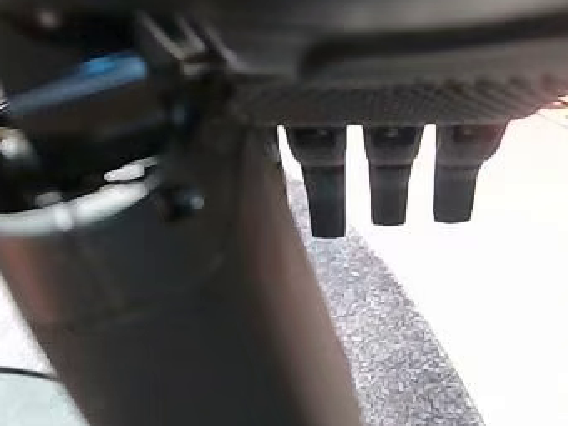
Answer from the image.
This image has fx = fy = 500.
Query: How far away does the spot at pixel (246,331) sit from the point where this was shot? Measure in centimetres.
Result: 6.1 cm.
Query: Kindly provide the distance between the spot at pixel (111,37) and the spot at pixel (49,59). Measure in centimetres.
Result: 0.7 cm.
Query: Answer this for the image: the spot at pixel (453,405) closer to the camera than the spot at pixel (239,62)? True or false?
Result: False.
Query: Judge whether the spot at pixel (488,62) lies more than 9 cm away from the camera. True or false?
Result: False.
